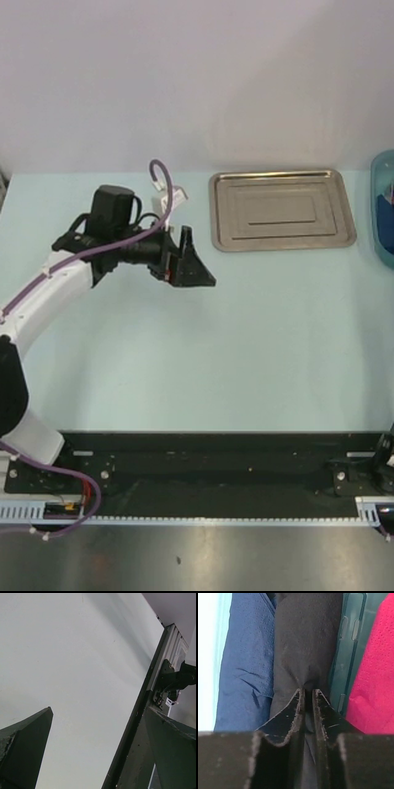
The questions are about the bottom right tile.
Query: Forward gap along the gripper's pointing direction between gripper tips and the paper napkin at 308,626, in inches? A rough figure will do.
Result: 1 inch.
